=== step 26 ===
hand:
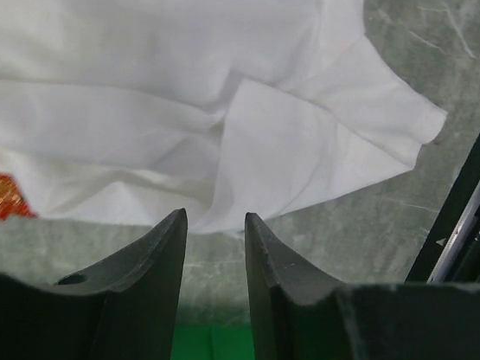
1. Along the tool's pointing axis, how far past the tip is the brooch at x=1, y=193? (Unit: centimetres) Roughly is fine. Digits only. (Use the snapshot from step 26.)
3
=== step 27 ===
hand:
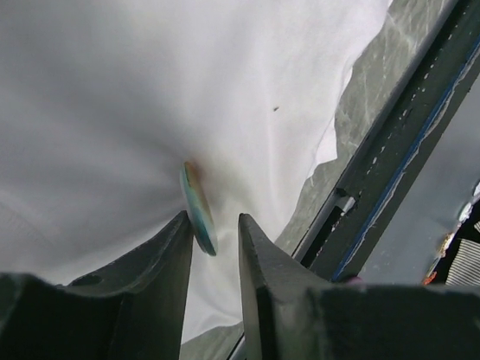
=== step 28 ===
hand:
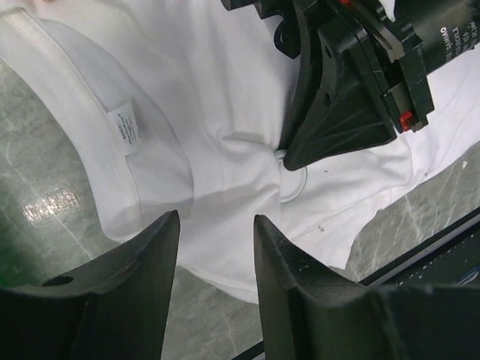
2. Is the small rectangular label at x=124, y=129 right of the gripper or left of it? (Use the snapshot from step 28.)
left
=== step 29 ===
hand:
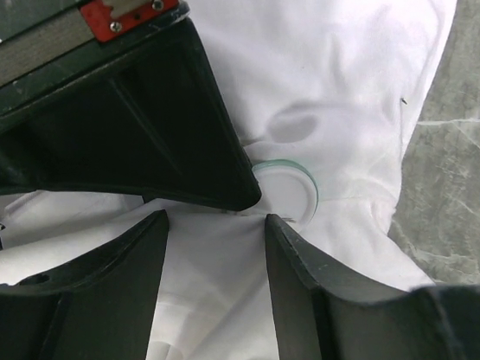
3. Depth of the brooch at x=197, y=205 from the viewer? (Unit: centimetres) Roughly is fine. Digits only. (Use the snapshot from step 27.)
15
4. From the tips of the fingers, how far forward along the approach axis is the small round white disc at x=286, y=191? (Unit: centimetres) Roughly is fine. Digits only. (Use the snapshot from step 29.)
1
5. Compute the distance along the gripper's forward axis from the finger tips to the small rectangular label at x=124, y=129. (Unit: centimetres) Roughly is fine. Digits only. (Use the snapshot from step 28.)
9
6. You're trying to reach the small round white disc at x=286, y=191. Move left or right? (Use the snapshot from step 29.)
right
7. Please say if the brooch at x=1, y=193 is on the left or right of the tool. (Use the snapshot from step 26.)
left
